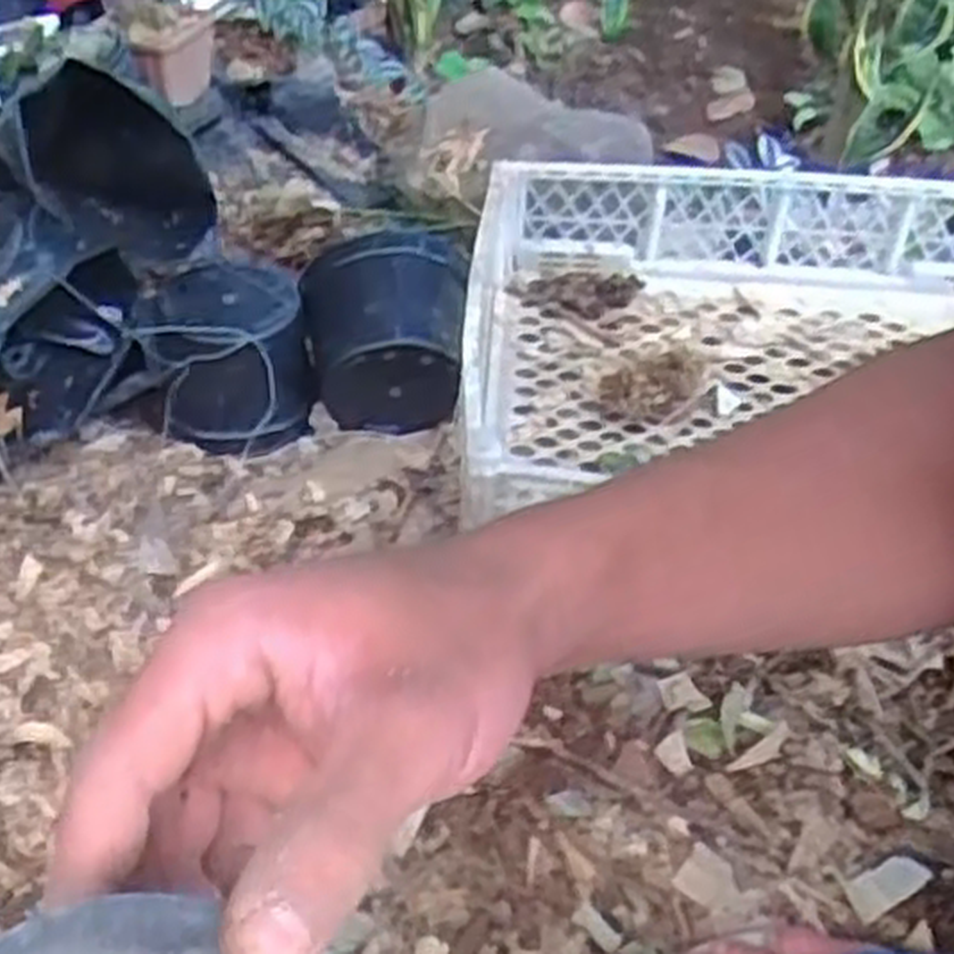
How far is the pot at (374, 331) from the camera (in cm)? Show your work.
Opposite edges: (384, 230), (384, 432)
True size ≈ 16.0 cm
Size in the image = 432 − 230 = 202 px
Focal length ≈ 1190 px
Distance = focal length × true size / size in the image = 1190 × 16.0 / 202 = 94.3 cm
